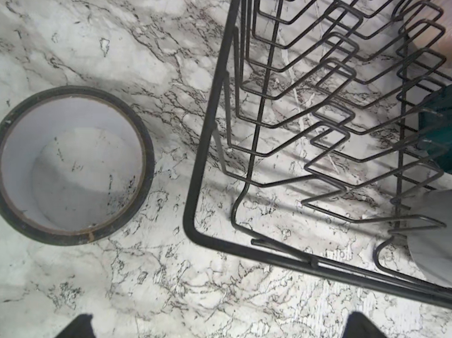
[request] how much sideways and how much vertical for the gripper to target the dish rack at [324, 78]
[reply] right by 4.4 inches / up by 1.1 inches
[request] Compute the depth of the dish rack in camera coordinates.
[reply] around 11.5 inches
